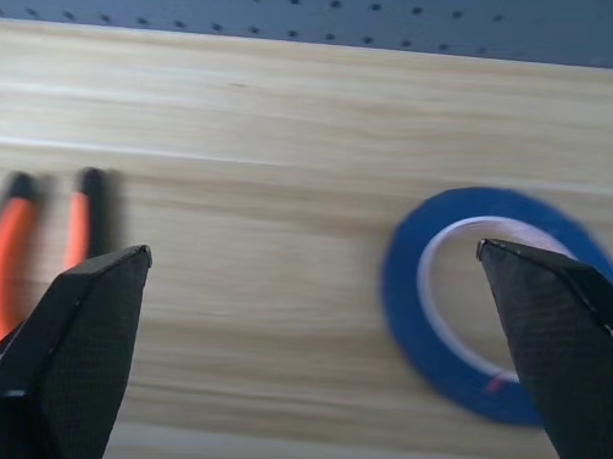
Q1. Where along the depth axis is pixel (354,29), counting from the camera? Roughly is fine.
A1. approx. 30 centimetres

Q2. Who's closer to the camera, pixel (24,210) or pixel (329,135)?
A2. pixel (24,210)

Q3. Can you tell if pixel (585,231) is closer to the camera than pixel (547,409)?
A3. no

Q4. In this image, is the thin blue tape seen at (406,292) over 10 centimetres away from the camera?
A4. yes

Q5. Estimate the true distance between the thin blue tape seen at (406,292) and pixel (24,210). Roughly is fine.
A5. approx. 18 centimetres

Q6. Pixel (27,17) from pixel (329,135), distance? Roughly is fine.
A6. approx. 21 centimetres

Q7. Can you measure pixel (585,231) to pixel (322,24)? Roughly is fine.
A7. approx. 19 centimetres

Q8. So how far away from us is pixel (322,24) in this picture? Roughly is fine.
A8. approx. 30 centimetres

